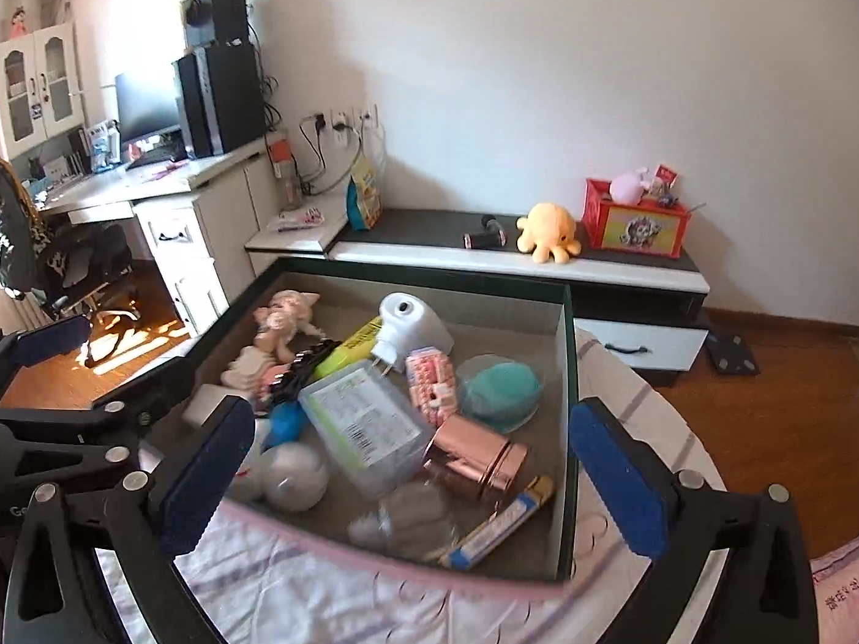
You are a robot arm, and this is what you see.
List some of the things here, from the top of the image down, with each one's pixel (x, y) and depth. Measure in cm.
clear plastic bottle: [289, 183], 129.7 cm
pink figurine: [628, 189], 99.1 cm
red box: [648, 228], 99.2 cm
orange octopus plush toy: [548, 229], 100.5 cm
pink figurine: [287, 313], 30.7 cm
white plastic device: [409, 324], 27.8 cm
clear plastic container: [365, 425], 22.6 cm
rose gold metal jar: [476, 462], 19.1 cm
white round object: [295, 477], 18.8 cm
clear plastic bottle: [414, 521], 18.1 cm

